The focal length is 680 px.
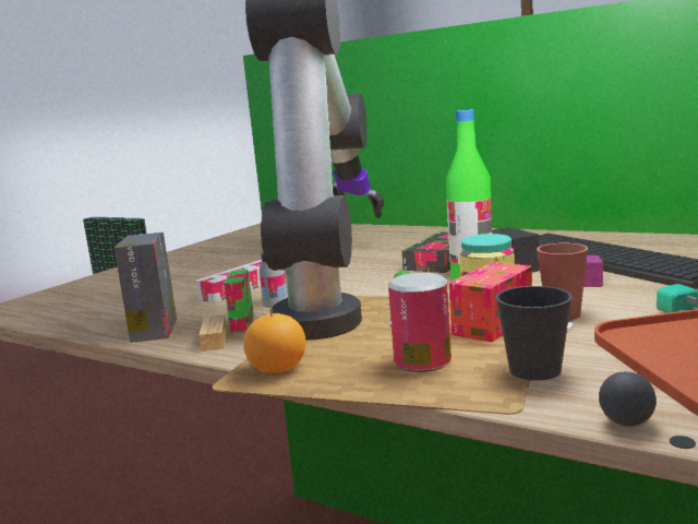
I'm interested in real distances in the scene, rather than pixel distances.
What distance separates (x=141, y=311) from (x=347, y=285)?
0.389 metres

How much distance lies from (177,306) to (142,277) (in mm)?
206

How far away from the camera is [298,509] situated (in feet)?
7.210

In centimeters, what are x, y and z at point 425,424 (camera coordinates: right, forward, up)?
(8.6, 76.2, -18.1)

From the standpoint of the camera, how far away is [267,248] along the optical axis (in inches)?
38.81

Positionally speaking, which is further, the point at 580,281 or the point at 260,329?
the point at 580,281

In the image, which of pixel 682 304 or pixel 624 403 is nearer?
pixel 624 403

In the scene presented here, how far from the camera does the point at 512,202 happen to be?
1621mm

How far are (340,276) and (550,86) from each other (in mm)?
644

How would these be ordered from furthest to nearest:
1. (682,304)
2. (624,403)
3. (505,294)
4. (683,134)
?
(683,134), (682,304), (505,294), (624,403)

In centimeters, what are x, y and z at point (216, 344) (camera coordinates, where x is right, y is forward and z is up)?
(-19.3, 99.3, -12.0)

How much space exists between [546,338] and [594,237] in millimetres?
780

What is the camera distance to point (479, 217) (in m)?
1.168

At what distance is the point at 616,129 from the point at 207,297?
925 mm

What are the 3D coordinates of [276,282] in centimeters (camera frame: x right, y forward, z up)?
(-12.4, 116.6, -3.5)

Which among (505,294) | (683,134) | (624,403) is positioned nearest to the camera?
(624,403)

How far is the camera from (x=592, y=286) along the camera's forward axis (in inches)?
44.54

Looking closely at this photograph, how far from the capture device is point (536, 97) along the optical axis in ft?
5.023

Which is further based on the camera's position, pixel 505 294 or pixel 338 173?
pixel 338 173

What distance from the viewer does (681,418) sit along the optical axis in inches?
26.93

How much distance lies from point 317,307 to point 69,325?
46.9 cm

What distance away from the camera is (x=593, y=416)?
2.309ft

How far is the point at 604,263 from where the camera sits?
1.215m
